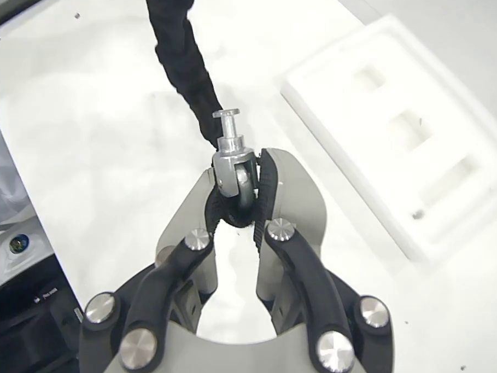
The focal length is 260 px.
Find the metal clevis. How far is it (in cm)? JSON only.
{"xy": [233, 165], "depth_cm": 11.3}
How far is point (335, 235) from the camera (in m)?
0.357
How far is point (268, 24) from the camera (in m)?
0.451
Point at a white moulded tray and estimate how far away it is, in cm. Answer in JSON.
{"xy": [331, 66], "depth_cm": 38.6}
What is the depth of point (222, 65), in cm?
43.6
